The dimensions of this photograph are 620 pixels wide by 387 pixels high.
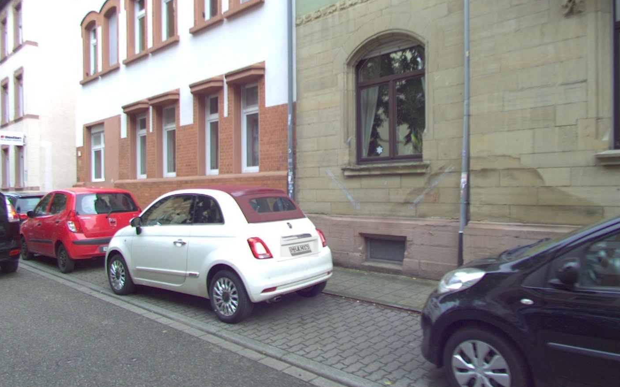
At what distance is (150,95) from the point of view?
1229cm

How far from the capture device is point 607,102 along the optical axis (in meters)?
5.08

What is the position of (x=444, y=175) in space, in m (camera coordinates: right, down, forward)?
(1.96, -0.25, 6.48)

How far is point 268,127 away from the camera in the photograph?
9.03 metres

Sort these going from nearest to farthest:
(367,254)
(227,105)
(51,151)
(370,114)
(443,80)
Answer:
1. (443,80)
2. (367,254)
3. (370,114)
4. (227,105)
5. (51,151)

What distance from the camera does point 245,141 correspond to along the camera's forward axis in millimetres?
9949

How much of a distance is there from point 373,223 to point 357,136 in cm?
157

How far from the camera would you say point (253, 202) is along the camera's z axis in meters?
5.12

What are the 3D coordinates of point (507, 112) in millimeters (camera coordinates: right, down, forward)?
(2512, -1010, 5695)

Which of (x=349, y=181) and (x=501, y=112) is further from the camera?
(x=349, y=181)

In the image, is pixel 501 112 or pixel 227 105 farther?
pixel 227 105

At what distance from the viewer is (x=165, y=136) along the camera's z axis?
12333mm

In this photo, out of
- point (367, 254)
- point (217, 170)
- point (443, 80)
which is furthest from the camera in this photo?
point (217, 170)

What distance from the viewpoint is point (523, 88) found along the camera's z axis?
5589mm

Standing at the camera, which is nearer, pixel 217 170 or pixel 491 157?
pixel 491 157

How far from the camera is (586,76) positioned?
202 inches

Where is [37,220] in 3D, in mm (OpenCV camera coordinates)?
(-5439, 520, 8661)

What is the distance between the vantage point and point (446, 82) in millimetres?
6463

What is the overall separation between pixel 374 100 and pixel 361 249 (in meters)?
2.65

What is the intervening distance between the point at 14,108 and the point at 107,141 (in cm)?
1151

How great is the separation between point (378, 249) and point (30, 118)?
19969mm

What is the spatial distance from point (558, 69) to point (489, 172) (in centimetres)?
142

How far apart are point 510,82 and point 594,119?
1053 millimetres
